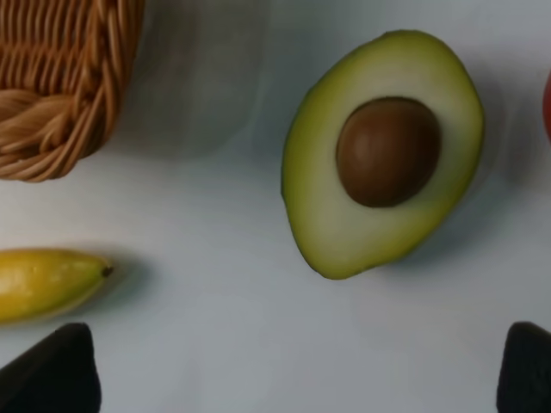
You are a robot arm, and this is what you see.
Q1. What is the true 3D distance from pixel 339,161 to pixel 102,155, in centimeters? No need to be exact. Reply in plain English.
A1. The estimated distance from pixel 102,155 to pixel 339,161 is 12 centimeters.

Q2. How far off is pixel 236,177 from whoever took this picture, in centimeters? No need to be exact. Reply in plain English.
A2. From where the picture was taken, pixel 236,177 is about 23 centimeters away.

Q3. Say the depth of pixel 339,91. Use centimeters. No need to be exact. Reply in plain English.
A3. The camera sees pixel 339,91 at a depth of 19 centimeters.

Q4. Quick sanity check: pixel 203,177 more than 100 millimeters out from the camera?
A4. yes

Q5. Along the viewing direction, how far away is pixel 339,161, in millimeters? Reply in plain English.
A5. Pixel 339,161 appears at a camera distance of 186 millimeters.

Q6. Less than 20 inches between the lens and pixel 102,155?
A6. yes

